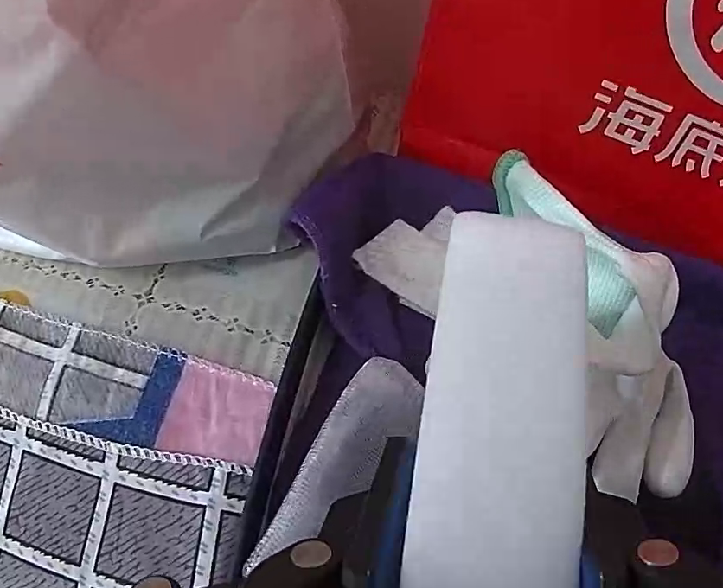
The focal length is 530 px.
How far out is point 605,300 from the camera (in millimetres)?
156

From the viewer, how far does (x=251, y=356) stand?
20.2 centimetres

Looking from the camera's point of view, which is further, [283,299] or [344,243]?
[283,299]

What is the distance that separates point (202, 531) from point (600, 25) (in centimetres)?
21.5

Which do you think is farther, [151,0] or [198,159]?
[198,159]

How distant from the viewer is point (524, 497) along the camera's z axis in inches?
3.27

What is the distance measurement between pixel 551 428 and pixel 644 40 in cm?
14.0

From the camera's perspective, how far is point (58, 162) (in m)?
0.14

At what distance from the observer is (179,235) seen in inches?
7.48

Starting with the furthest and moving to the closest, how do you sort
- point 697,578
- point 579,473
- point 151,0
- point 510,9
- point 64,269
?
point 64,269 → point 510,9 → point 151,0 → point 579,473 → point 697,578

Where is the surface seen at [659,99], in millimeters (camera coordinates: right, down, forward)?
(104, -73, 162)

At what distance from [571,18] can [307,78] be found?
0.308 feet

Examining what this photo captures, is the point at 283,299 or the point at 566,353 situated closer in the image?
the point at 566,353

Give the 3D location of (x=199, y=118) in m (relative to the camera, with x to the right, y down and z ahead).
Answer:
(-0.052, -0.053, 0.153)

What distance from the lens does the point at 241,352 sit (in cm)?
20.3

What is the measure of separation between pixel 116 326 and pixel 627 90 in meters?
0.21

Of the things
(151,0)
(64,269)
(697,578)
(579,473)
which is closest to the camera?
(697,578)

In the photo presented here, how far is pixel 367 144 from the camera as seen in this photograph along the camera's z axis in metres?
0.23

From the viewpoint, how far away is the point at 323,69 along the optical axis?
186mm

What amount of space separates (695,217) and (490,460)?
6.98 inches

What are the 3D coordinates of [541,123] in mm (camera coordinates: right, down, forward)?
(67, -67, 188)

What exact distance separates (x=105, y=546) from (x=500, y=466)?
14.5cm

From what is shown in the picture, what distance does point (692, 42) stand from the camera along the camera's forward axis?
0.14 metres
